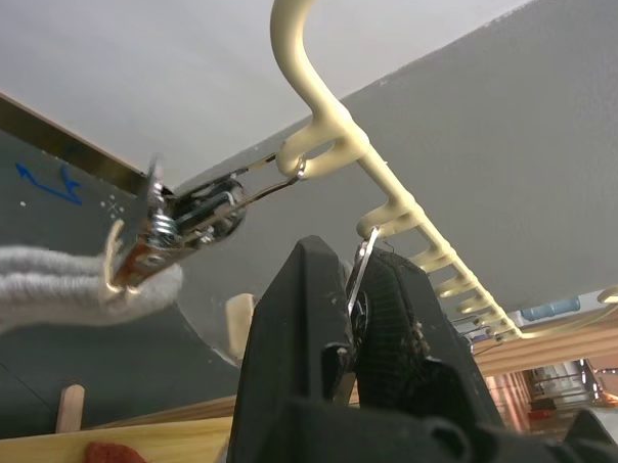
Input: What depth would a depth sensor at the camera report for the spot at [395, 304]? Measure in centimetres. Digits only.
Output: 7.4
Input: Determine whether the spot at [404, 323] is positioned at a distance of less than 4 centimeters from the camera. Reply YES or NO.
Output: NO
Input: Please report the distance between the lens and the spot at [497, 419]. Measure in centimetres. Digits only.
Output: 6.2
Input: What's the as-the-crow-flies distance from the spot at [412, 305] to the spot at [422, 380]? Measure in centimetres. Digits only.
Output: 1.3
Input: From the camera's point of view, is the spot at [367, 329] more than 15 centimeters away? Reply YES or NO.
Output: NO
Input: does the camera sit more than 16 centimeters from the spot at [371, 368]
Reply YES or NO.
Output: NO
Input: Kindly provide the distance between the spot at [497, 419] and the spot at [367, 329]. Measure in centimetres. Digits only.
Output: 2.6
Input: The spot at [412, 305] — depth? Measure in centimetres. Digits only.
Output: 7.2
